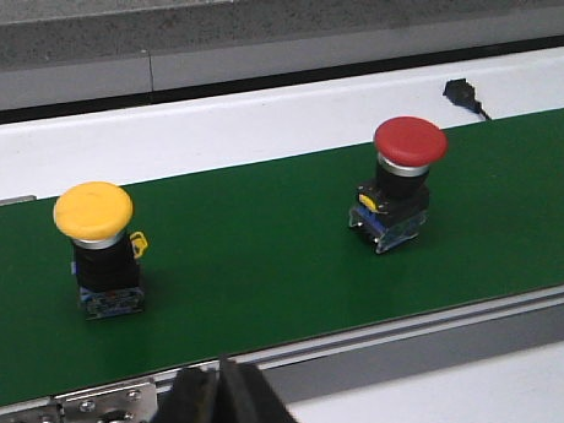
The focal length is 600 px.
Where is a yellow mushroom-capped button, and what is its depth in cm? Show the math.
Pixel: (92, 211)
Endpoints: (54, 210), (133, 210)
Span in pixels = 133 - 54 = 79 px
Actual span ~ 3.7 cm
Distance from the camera = focal length * actual span / span in pixels = 600 * 3.7 / 79 = 28.1 cm
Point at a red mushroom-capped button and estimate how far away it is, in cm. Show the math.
Pixel: (411, 141)
Endpoints: (374, 141), (446, 141)
Span in pixels = 446 - 374 = 72 px
Actual span ~ 3.7 cm
Distance from the camera = focal length * actual span / span in pixels = 600 * 3.7 / 72 = 30.8 cm
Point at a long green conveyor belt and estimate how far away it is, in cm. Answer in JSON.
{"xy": [255, 264], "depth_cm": 37.0}
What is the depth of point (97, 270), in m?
0.31
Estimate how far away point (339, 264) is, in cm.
36.9
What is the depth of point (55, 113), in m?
0.58
